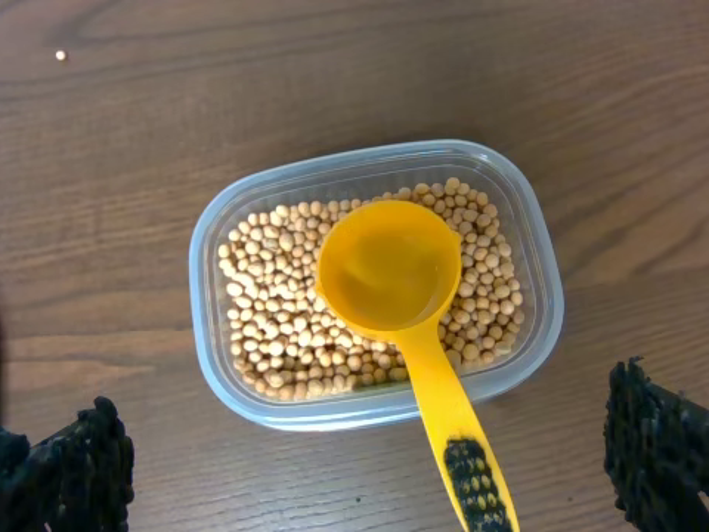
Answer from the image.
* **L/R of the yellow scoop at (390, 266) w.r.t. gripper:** Right.
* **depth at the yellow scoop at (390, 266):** 23.5 cm.
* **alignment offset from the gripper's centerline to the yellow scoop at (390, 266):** Right by 1.9 cm, down by 2.8 cm.
